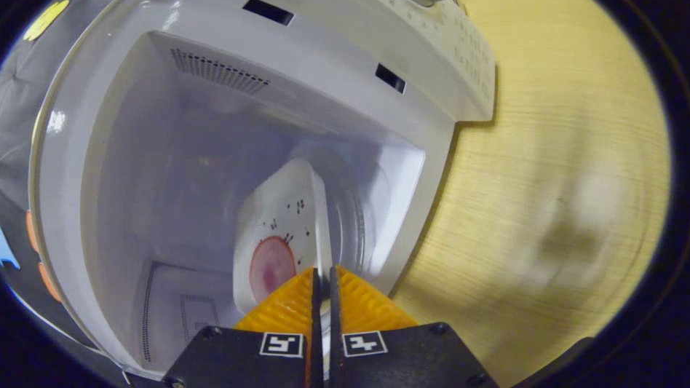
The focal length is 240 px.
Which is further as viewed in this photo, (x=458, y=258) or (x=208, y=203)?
(x=208, y=203)

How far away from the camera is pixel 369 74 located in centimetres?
11.2

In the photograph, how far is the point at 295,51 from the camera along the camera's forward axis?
0.289 feet

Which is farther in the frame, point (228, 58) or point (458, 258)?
point (458, 258)

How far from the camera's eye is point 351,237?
186 mm

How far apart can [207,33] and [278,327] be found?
0.470 feet

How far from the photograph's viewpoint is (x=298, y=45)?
87 millimetres

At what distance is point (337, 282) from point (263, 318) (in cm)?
4.9

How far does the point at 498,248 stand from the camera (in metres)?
0.135

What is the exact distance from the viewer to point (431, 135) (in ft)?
0.501

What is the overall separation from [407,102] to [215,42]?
116 millimetres

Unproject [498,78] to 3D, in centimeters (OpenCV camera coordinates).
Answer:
(14.2, -11.0, 14.8)

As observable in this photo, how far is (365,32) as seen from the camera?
0.089 metres

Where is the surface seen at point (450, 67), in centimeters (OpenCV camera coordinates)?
(6.6, -8.2, 10.8)

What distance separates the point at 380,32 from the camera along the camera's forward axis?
8.8 cm

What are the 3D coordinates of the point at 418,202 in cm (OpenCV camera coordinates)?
(5.3, 0.7, 16.1)

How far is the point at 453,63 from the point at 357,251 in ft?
0.540

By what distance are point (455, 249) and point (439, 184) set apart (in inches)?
2.47

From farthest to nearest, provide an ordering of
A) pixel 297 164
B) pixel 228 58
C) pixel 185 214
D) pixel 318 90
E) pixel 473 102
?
1. pixel 185 214
2. pixel 297 164
3. pixel 473 102
4. pixel 318 90
5. pixel 228 58

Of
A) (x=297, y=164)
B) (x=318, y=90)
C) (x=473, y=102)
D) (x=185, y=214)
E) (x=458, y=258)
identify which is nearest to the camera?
(x=318, y=90)

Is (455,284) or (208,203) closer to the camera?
(455,284)

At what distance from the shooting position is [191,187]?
0.298 m

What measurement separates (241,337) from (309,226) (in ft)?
0.339
